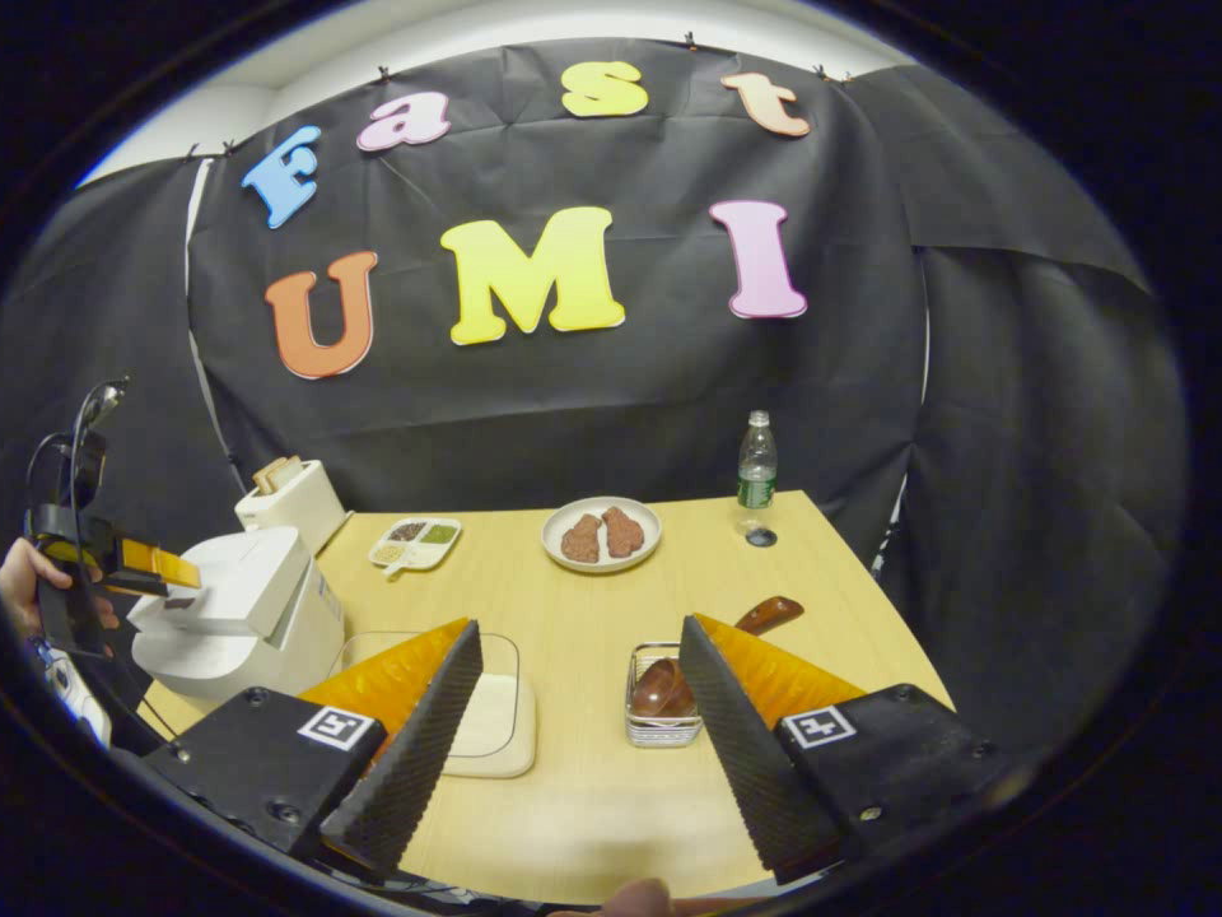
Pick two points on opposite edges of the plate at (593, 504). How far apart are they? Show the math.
True span ≈ 20.3 cm
Edges: (541, 534), (661, 534)
Span in pixels = 661 - 541 = 120 px
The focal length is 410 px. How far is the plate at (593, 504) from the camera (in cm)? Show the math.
Distance = focal length · true span / span in pixels = 410 · 20.3 / 120 = 69.4 cm
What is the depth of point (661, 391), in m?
0.802
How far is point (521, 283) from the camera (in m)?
0.751
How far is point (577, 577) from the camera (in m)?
0.589
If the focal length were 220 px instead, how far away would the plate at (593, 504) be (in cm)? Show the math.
Distance = focal length · true span / span in pixels = 220 · 20.3 / 120 = 37.2 cm
